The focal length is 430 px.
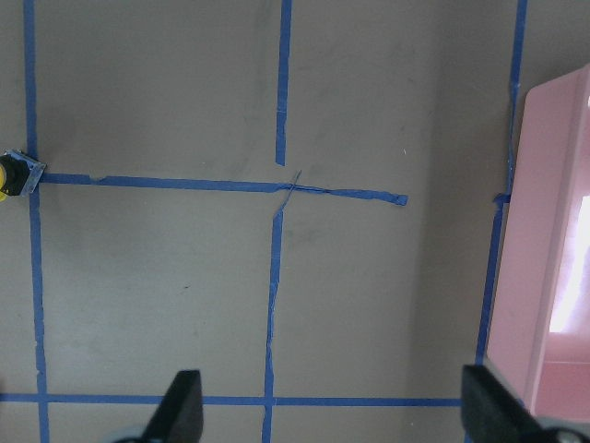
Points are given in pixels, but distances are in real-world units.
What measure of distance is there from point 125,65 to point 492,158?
37.9cm

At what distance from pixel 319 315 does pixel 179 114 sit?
25.2 centimetres

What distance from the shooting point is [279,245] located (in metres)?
0.447

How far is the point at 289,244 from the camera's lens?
0.447 m

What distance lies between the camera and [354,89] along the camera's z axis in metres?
0.425

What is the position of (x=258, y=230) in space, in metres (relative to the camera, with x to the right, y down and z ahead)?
(-0.039, 0.008, 0.443)

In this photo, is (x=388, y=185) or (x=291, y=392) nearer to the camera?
(x=388, y=185)

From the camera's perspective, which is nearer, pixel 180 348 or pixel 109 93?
pixel 109 93

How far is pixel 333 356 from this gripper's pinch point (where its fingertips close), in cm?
32.4

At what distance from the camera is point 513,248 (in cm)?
43.9

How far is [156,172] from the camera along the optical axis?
16.79 inches

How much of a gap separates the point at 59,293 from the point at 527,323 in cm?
46.4

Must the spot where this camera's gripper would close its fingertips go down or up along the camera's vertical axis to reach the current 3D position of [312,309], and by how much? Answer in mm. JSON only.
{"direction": "down", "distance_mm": 35}

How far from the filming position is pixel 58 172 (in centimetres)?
42.1

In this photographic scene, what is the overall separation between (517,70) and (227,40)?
0.958ft

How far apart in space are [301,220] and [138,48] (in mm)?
228

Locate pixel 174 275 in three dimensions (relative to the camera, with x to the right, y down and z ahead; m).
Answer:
(-0.126, 0.055, 0.445)

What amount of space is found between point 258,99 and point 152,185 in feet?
0.447

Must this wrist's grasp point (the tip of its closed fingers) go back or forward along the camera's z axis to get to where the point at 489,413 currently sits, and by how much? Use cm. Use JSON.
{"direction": "back", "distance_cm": 3.7}

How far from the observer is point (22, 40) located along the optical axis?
1.307ft

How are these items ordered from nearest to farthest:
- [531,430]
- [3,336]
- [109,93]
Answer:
1. [531,430]
2. [109,93]
3. [3,336]

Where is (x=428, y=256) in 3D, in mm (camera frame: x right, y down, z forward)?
(142, 36, 459)

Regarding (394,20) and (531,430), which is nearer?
(531,430)

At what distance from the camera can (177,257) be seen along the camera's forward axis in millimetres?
442

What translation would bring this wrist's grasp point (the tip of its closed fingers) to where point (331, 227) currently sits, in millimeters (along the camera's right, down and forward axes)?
(25, -53, 287)

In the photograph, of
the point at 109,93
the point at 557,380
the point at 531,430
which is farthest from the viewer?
the point at 557,380

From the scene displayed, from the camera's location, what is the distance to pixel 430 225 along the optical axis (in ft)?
1.489
